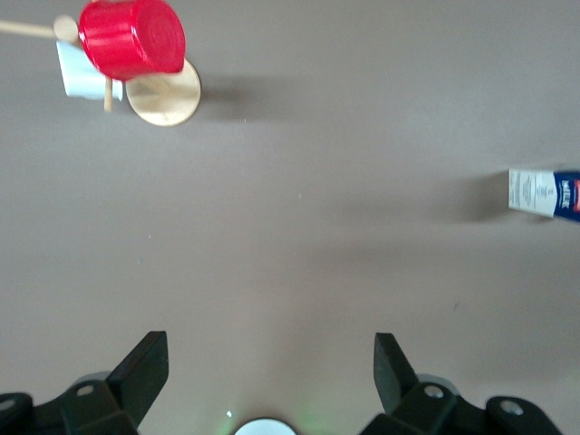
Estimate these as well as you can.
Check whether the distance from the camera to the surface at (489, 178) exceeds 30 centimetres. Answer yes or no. Yes
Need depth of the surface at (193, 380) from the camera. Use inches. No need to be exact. 28 inches
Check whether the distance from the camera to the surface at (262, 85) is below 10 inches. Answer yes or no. No
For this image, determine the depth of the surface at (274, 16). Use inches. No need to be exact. 23 inches
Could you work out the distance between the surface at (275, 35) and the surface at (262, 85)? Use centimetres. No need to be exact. 8 centimetres
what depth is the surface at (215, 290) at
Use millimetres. 676 millimetres
